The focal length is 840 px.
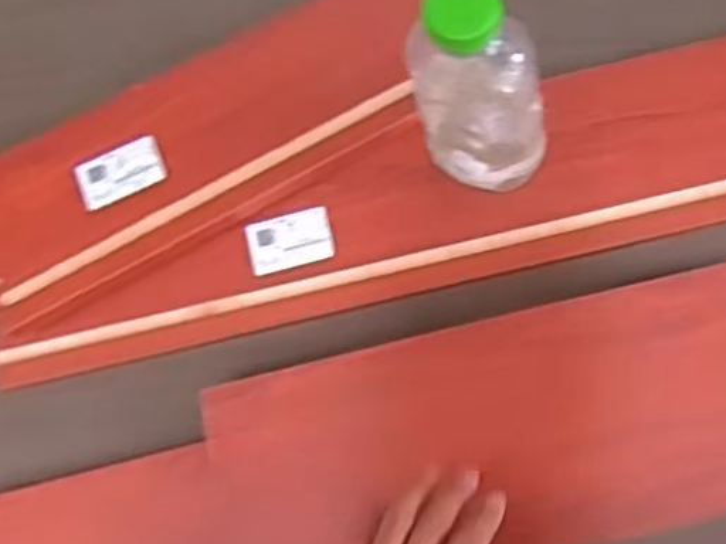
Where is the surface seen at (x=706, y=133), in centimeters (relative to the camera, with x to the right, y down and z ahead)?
(26.1, -10.6, 60.9)

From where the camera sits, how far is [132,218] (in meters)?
0.676

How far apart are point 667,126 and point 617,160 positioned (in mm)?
46

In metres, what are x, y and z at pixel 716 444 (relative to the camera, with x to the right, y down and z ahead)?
(0.238, 0.115, 0.533)

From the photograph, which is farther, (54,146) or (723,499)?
(54,146)

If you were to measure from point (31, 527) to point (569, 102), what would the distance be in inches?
20.11

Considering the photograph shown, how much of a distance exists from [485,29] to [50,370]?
1.442 feet

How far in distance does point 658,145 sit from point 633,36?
14.3cm

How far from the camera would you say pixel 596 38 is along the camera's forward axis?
28.23 inches

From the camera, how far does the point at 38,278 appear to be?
667 mm

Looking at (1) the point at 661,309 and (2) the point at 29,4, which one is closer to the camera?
(1) the point at 661,309

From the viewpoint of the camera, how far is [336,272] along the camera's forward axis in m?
0.653

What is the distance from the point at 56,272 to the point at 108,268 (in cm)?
3.6

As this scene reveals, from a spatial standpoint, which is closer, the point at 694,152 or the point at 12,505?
the point at 694,152

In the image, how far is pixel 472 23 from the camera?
16.99 inches

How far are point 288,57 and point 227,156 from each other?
0.093 metres

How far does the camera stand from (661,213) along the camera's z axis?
0.607m

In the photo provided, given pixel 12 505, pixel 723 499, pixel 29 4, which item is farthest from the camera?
pixel 29 4

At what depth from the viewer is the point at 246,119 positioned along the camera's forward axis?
0.680 m

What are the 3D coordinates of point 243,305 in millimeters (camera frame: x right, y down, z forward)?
(-86, 26, 666)

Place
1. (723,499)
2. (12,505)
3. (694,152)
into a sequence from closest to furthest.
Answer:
(723,499), (694,152), (12,505)

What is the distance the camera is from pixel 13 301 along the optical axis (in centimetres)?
66.3

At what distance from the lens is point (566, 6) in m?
0.718
